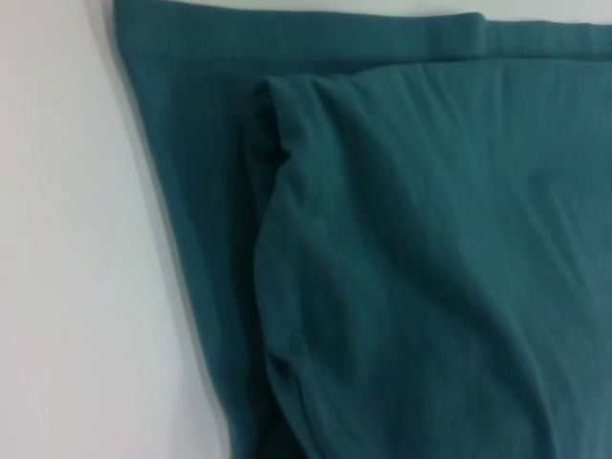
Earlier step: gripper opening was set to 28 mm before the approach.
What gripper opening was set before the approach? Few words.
28 mm
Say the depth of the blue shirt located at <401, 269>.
205 mm
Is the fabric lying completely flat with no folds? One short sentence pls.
No, it's folded over on itself.
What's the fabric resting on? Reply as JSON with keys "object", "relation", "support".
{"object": "teal fabric", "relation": "on", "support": "white surface"}
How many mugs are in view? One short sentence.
There are zero mugs in view.
